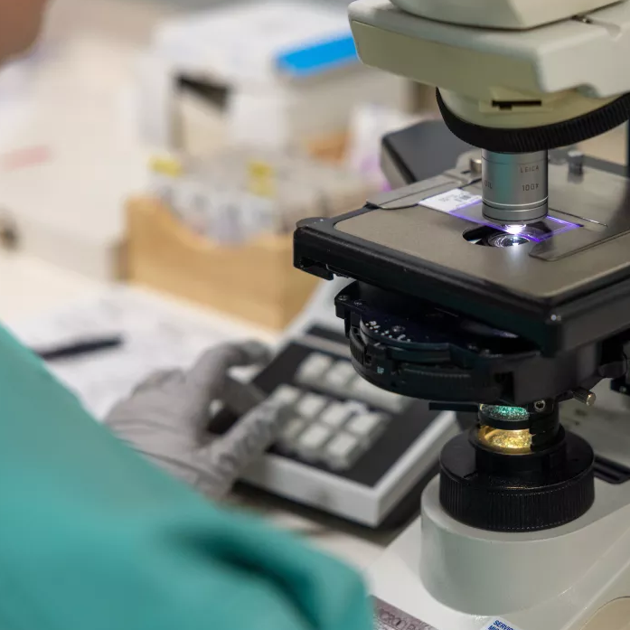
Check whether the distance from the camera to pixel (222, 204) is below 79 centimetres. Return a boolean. false
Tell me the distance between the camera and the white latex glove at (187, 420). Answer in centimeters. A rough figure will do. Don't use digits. one hundred thirty-five centimetres
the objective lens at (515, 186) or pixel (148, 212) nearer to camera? the objective lens at (515, 186)
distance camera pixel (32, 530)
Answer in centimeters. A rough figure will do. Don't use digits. eighty-three centimetres
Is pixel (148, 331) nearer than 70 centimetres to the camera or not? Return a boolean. false
